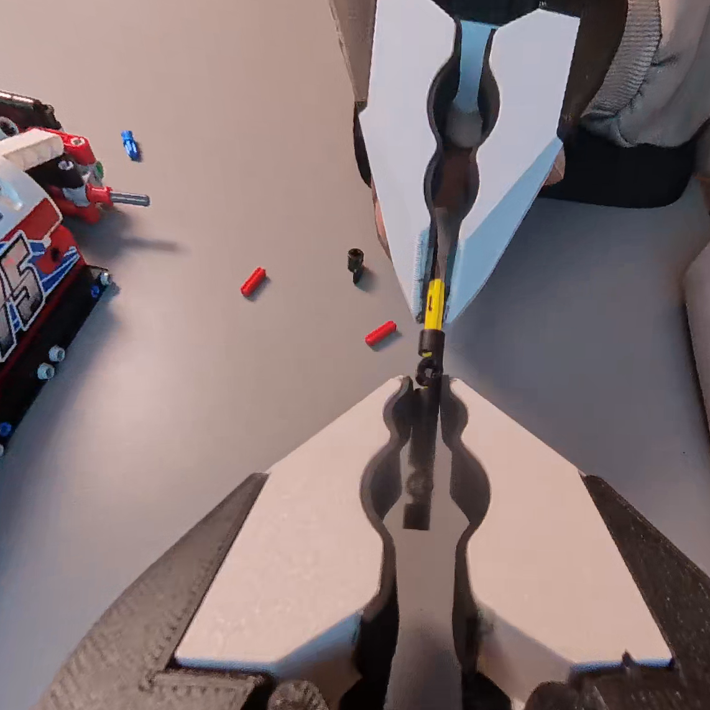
**the depth at the table at (219,91)? Give it in millimetres. Tell me briefly.**
Close to 327 mm.

**what is distance of the black rod at (429,349) to the camera
Give it in millimetres. Answer in a sentence.**
That's 140 mm.

**From the camera's point of view, which is nearer: the surface at (654,80) or the surface at (418,51)? Answer in a sentence.**
The closer one is the surface at (418,51).

